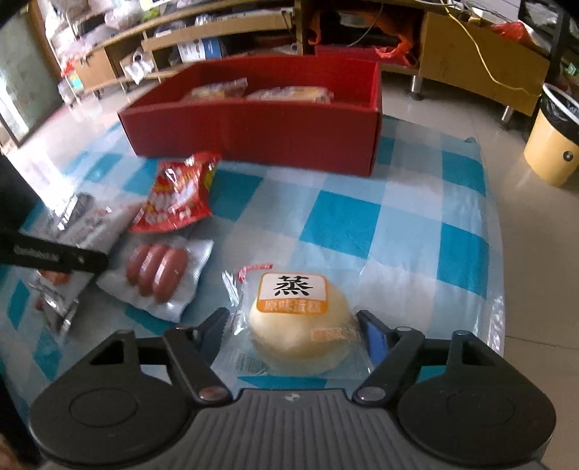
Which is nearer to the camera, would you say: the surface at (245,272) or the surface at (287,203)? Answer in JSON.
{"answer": "surface at (245,272)"}
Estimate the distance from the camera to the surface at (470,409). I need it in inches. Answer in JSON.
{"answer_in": 1.7}
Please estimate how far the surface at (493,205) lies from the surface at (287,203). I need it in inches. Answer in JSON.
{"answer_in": 8.5}
